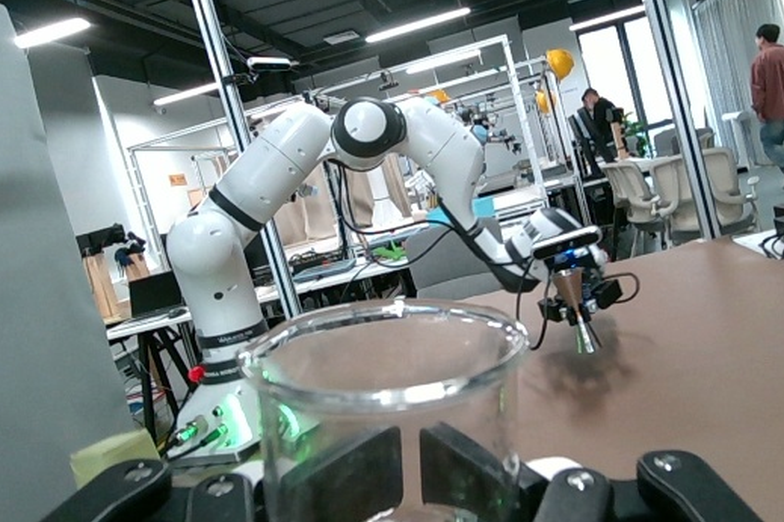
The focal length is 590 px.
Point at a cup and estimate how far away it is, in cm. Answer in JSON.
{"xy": [387, 397], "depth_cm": 9.0}
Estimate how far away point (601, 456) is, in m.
0.670
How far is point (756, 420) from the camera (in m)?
0.659
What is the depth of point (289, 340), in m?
0.114
